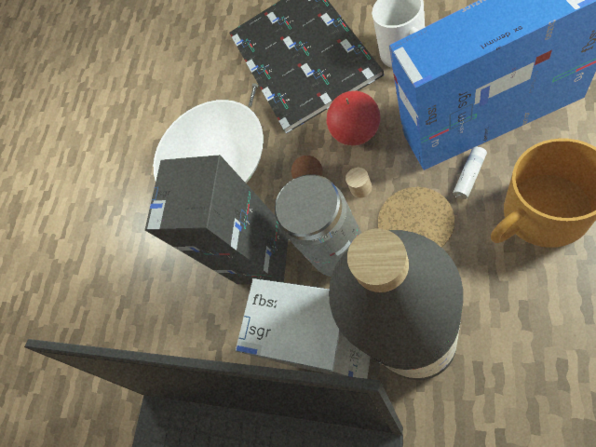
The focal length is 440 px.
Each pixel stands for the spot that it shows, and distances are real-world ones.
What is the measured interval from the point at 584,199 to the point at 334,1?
49.0 centimetres

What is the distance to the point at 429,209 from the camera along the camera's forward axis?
545 millimetres

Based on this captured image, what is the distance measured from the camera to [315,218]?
0.427 metres

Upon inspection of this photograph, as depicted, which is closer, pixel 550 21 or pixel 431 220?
pixel 550 21

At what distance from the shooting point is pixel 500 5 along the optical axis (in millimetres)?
428

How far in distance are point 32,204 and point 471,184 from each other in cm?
71.5

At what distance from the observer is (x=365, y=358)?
1.569 ft

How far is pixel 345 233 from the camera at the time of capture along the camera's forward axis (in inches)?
17.94

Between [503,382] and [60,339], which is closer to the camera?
[503,382]

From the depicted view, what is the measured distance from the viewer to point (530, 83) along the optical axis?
47.8 cm

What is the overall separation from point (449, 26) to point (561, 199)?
0.771 feet

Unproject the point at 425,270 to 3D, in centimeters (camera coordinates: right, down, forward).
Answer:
(7.3, 2.7, 25.2)

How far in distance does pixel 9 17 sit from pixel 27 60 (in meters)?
0.187

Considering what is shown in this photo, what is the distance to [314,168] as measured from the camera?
1.902 ft

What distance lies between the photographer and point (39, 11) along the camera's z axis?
99.6 centimetres

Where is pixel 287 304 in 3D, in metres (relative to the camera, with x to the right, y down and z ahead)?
(-0.009, 0.071, 0.383)

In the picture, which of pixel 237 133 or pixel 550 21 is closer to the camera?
pixel 550 21
